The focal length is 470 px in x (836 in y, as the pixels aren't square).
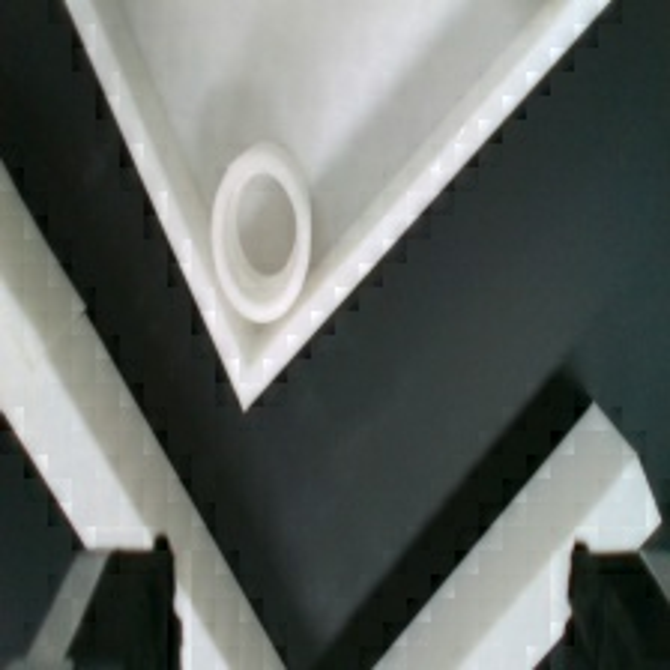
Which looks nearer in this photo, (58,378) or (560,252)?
(58,378)

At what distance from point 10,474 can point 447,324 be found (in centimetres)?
18.7

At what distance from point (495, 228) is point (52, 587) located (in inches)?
8.22

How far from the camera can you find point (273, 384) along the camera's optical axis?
0.641 ft

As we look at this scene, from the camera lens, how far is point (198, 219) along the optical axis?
172 mm

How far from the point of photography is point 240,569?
21.0 centimetres

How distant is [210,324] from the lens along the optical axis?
0.159m

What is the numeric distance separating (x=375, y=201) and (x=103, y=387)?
0.112 m

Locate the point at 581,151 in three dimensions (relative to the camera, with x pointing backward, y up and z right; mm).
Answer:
(-185, 39, 94)

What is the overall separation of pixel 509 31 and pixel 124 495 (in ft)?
0.560

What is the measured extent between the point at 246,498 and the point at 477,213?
117mm

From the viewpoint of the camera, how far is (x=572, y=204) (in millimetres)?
189

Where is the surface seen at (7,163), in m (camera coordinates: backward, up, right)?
(-0.178, 0.035, -0.125)

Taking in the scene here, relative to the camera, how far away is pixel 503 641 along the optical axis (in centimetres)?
18.8

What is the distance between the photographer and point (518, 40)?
173mm

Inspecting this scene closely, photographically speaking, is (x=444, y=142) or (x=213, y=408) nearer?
(x=444, y=142)

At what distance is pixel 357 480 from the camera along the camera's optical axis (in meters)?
0.204

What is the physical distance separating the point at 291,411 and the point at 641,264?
148 millimetres

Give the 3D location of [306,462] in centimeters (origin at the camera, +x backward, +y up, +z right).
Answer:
(-20.2, -3.2, -1.4)

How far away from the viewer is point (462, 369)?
0.649 ft
